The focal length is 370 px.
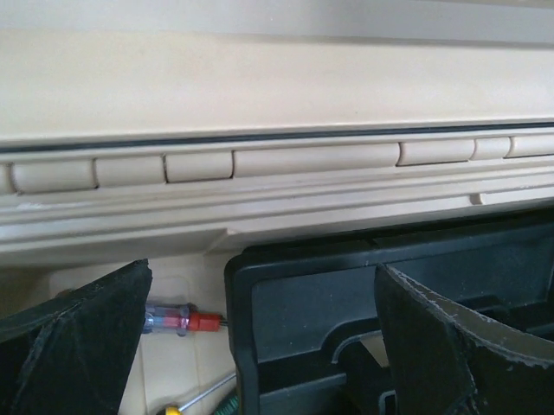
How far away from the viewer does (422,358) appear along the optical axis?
0.10m

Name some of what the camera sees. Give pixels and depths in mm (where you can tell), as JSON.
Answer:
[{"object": "case hinge", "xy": [299, 161]}, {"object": "black tray", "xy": [299, 303]}, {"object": "screwdriver", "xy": [181, 319], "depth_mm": 260}]

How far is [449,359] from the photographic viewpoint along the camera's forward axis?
8.3 cm

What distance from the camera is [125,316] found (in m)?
0.12

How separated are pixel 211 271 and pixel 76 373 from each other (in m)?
0.18

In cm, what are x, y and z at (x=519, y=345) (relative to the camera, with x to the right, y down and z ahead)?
(4.9, 2.8, 7.3)

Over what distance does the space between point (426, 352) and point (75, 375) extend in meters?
0.09

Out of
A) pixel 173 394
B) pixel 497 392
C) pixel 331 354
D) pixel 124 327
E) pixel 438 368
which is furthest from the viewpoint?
pixel 173 394

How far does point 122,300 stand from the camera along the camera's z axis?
0.392 ft

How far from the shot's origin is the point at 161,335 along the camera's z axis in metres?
0.27

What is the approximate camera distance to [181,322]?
0.26m

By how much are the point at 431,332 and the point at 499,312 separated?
223 millimetres

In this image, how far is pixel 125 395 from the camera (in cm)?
26.0

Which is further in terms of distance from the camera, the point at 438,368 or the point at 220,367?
the point at 220,367

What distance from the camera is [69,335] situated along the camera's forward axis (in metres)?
0.09

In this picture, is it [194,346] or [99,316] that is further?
[194,346]

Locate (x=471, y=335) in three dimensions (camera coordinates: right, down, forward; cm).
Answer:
(4.2, 2.8, 7.9)
